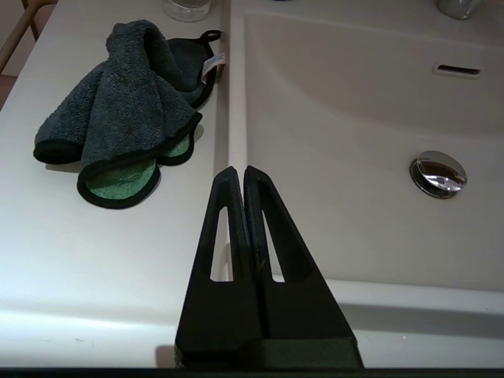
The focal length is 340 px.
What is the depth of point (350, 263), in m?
0.340
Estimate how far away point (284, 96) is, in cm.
46.8
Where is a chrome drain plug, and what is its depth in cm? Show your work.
Location: (437, 171)
Edge pixels: (419, 155), (456, 192)
Apparent size = √((456 - 419)² + (192 - 155)²) = 52 px
Physical size ≈ 6.3 cm
Depth = focal length · physical size / apparent size = 340 · 6.3 / 52 = 41.2 cm
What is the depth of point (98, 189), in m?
0.314
